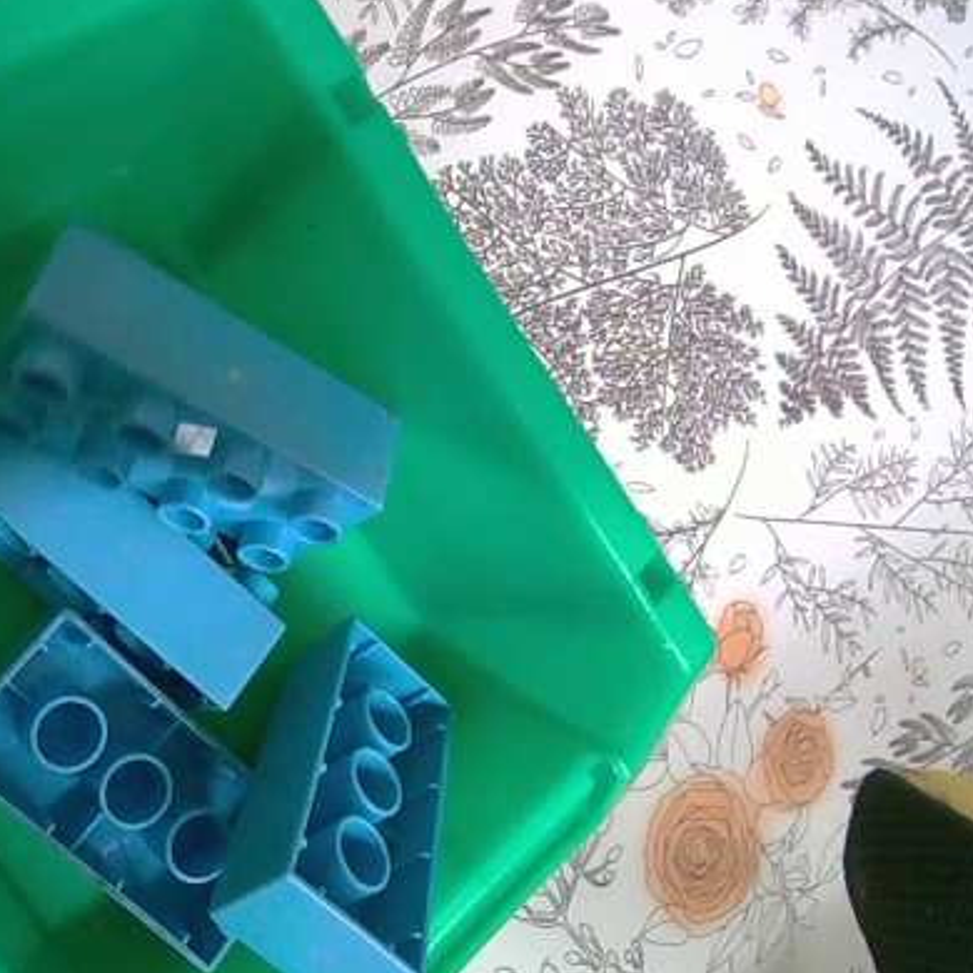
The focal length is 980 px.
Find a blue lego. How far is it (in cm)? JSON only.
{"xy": [328, 876], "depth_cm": 15.6}
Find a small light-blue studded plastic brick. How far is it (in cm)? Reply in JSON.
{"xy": [128, 375], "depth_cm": 14.8}
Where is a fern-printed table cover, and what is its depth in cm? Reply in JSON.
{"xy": [782, 138], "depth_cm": 29.2}
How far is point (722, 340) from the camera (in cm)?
27.4
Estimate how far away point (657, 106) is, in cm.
27.3
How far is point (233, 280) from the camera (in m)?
0.193
